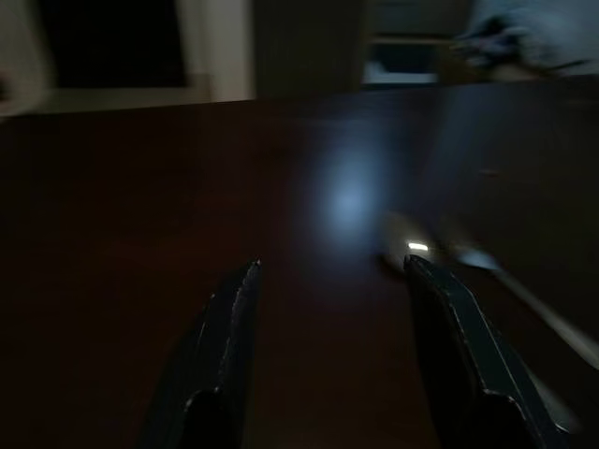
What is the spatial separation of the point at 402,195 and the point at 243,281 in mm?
298

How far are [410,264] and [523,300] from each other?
0.21m

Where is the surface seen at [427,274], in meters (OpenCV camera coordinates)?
(0.031, 0.012, 0.093)

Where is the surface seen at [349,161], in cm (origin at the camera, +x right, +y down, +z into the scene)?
(5.1, -6.9, 41.5)

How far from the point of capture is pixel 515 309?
25.9cm

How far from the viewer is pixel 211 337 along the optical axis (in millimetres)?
74

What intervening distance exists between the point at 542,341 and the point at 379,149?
26.6cm

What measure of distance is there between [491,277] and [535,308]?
35 mm

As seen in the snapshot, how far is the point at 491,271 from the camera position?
28.5 cm

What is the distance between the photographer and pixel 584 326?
0.818 feet

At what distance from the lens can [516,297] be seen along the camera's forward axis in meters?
0.27

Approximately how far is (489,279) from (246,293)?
9.68 inches

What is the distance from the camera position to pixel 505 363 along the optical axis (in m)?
0.07

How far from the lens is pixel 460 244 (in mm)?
307

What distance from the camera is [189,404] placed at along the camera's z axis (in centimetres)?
6.3

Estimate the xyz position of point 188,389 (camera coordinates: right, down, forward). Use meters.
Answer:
(-0.020, 0.029, 0.065)

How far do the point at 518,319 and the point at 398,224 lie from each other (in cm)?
11.7

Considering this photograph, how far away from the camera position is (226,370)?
0.224ft

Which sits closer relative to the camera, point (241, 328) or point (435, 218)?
point (241, 328)
